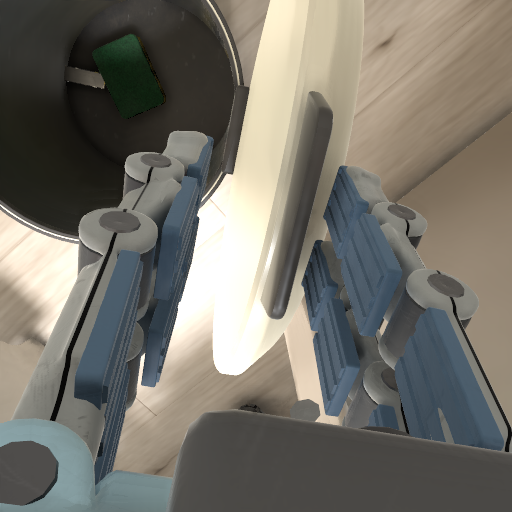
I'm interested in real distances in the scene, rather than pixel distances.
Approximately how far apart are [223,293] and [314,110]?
0.565ft

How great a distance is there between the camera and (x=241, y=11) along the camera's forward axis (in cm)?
68.7

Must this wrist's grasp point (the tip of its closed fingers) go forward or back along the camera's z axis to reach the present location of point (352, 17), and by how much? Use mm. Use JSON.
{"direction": "forward", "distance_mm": 26}

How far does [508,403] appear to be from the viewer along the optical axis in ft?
1.16

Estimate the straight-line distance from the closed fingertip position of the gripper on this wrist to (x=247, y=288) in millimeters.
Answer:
50

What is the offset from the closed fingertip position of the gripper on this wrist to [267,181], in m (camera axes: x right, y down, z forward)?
(0.003, -0.026, 0.042)

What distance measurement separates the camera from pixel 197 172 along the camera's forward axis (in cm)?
13.0

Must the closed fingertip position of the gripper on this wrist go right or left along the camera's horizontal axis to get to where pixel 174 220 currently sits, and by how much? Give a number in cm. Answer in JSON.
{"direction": "left", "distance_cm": 1.9}

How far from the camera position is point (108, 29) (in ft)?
2.17

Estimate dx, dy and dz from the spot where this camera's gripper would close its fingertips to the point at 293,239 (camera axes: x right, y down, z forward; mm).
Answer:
(10, -2, 1)

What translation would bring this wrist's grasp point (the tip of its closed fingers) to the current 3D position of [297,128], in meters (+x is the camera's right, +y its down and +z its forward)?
(0.012, -0.039, 0.012)

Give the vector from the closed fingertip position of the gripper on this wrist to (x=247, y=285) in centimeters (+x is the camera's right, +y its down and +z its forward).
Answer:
(-0.5, 1.5, 4.8)

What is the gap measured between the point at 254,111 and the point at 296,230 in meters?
0.18

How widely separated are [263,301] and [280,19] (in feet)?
0.50

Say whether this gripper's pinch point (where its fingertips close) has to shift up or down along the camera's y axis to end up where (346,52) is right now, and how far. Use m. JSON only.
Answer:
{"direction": "up", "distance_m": 0.068}

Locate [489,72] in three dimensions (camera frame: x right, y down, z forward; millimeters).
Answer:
(347, -273, 729)

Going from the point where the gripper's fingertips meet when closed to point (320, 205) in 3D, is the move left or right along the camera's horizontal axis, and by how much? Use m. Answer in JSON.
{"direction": "right", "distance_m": 0.022}

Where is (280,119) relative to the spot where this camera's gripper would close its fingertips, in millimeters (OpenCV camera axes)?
(8, -49, 36)

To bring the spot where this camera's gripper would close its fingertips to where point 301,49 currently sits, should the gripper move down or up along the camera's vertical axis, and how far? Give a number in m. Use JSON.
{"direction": "up", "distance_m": 0.066}

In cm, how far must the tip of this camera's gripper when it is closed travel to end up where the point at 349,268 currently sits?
3.1
